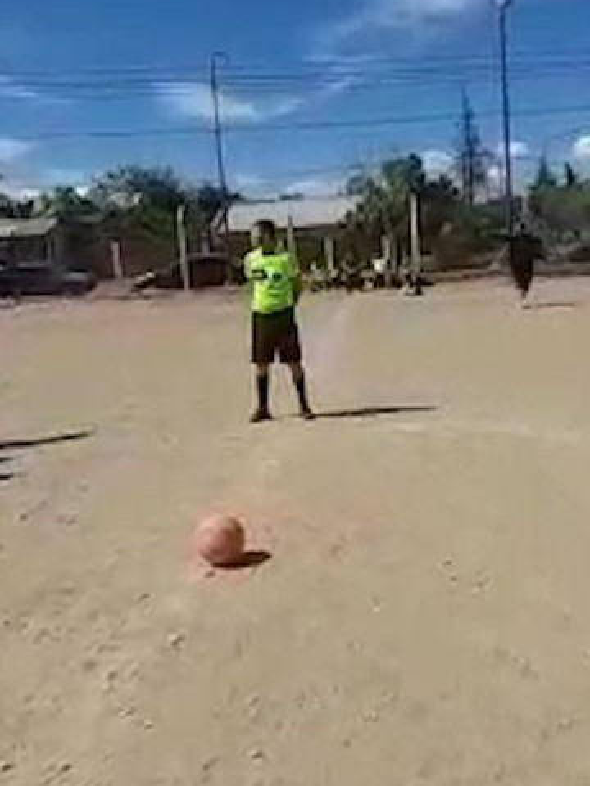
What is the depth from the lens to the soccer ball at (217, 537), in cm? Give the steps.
Edge pixels: (221, 513), (221, 567)
True size parallel to the image plane ≈ 23.9 cm
Size in the image = 567 - 513 = 54 px
Focal length ≈ 1290 px
Distance = focal length × true size / size in the image = 1290 × 23.9 / 54 = 570.9 cm
